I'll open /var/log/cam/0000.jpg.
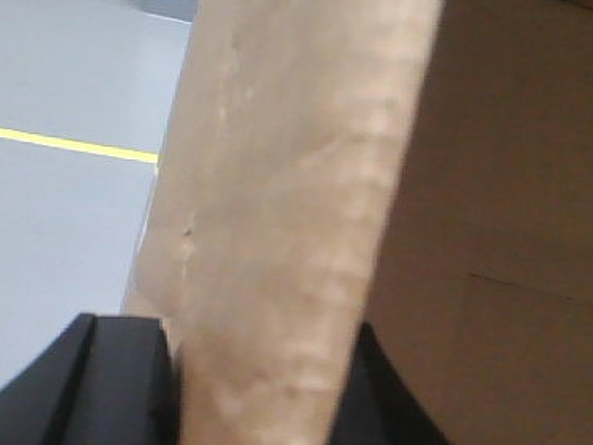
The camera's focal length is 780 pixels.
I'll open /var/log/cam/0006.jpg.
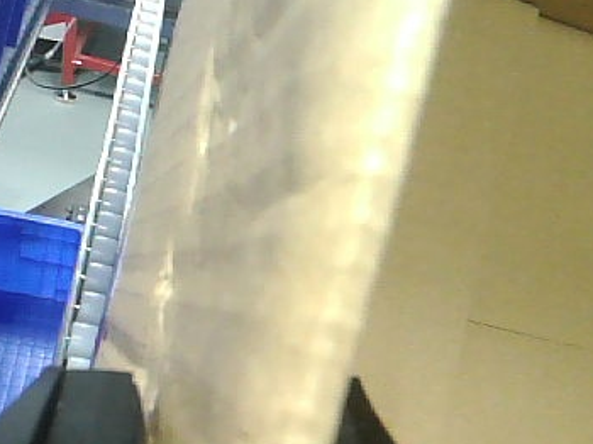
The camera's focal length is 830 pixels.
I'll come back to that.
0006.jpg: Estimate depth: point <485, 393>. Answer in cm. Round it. Depth: 34 cm.
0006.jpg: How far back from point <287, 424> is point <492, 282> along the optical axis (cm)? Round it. That's about 28 cm.
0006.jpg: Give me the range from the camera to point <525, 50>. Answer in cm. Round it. It's 35 cm away.
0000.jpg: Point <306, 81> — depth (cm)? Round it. The camera is 10 cm from point <306, 81>.
